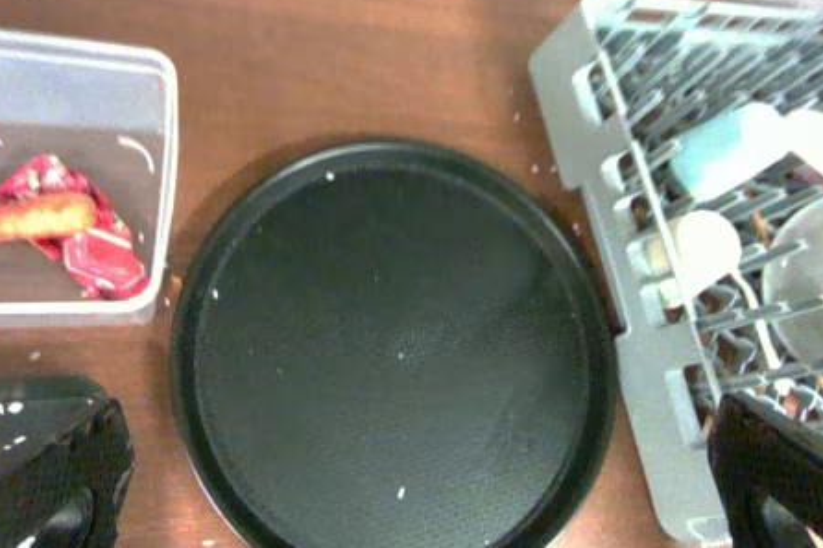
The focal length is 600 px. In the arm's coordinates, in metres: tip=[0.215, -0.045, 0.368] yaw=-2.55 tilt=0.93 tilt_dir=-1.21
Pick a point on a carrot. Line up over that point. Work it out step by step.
Carrot: pixel (58, 214)
Going straight down, the gripper lands at: (262, 479)
Error right in the picture ≈ -0.162 m
Error up in the picture ≈ 0.166 m
Picture right, in the arm's axes = (cos(yaw), sin(yaw)) = (cos(-2.55), sin(-2.55)) = (-0.830, -0.558)
Picture up, in the arm's axes = (-sin(yaw), cos(yaw)) = (0.558, -0.830)
Move = error right × picture right + error up × picture up = -0.162 × (-0.830, -0.558) + 0.166 × (0.558, -0.830) = (0.227, -0.047) m
Goal = tip + move = (0.215, -0.045) + (0.227, -0.047) = (0.442, -0.092) m
Length of the move = √(0.227² + (-0.047)²) = 0.232 m
Lined up to begin with (within 0.02 m)? 0.232 ≥ 0.02, so no
